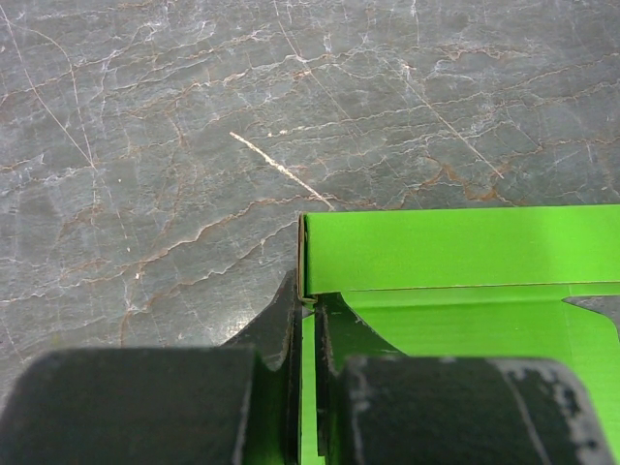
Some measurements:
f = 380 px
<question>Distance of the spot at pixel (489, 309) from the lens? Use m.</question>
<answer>0.179 m</answer>
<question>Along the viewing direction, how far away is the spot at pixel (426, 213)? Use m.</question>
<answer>0.108 m</answer>
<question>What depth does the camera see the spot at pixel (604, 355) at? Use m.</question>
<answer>0.173 m</answer>
